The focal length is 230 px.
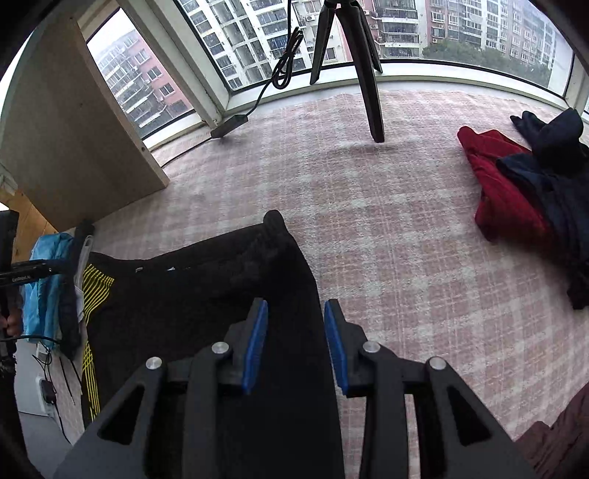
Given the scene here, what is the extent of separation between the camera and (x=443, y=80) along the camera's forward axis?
23.8cm

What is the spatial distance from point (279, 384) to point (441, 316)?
0.13 metres

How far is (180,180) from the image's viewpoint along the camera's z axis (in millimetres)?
294

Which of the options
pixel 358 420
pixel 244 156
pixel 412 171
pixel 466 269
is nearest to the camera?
pixel 358 420

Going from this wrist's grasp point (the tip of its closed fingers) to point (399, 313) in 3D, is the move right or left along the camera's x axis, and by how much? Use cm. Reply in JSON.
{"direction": "right", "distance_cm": 7.8}

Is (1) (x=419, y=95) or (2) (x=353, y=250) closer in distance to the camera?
(2) (x=353, y=250)

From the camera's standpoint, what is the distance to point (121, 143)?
0.23m

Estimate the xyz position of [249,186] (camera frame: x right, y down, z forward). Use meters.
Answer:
(-0.051, -0.065, 0.245)

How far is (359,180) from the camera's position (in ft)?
0.68

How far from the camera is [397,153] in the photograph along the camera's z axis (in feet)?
0.68

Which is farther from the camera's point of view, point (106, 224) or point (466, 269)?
point (106, 224)

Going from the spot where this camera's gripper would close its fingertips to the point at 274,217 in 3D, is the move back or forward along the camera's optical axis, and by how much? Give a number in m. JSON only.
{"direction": "forward", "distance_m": 0.077}

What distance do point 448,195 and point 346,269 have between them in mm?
124

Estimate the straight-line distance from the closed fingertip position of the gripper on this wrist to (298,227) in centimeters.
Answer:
9.3

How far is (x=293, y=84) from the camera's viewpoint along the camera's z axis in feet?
0.97

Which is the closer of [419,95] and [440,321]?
[440,321]

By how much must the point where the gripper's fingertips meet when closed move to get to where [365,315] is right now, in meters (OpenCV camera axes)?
(0.052, 0.017, 0.030)

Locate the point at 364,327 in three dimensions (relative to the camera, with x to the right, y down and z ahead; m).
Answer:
(0.052, 0.062, 0.155)

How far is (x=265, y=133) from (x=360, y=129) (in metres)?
0.13

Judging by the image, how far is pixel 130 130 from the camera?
0.23 metres

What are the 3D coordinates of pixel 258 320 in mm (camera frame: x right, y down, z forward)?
(-14, 30, 87)

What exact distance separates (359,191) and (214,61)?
0.32 m

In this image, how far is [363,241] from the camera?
0.18 metres

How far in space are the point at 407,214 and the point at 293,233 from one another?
104 millimetres

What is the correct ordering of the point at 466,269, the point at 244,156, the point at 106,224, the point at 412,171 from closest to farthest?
the point at 466,269
the point at 412,171
the point at 244,156
the point at 106,224

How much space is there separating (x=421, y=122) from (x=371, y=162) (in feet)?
0.33

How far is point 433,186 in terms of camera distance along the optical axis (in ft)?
0.60
